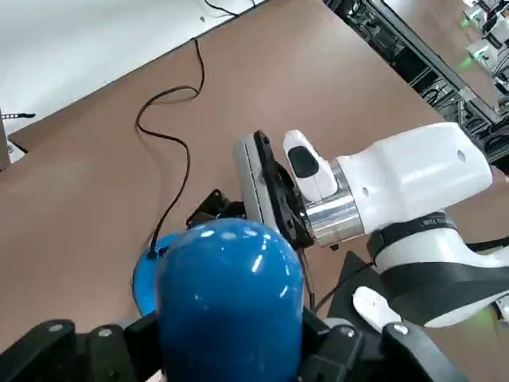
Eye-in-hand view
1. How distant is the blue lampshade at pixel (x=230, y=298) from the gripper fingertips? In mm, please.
53 millimetres
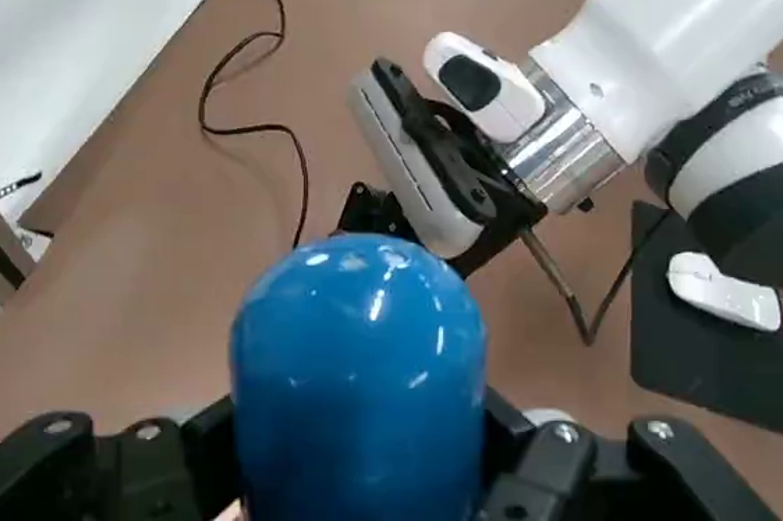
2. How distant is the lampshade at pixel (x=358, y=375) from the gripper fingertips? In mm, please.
56 millimetres
